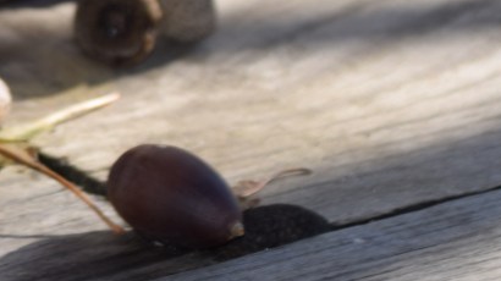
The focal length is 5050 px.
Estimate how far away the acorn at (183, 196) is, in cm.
80.6
